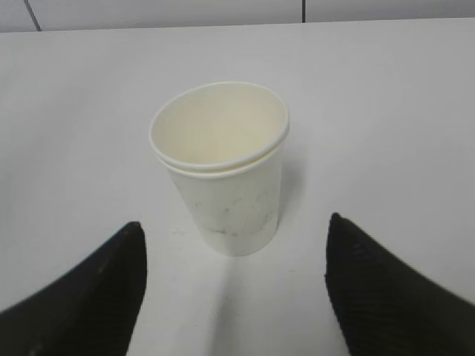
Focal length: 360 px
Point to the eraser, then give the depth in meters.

Not found.

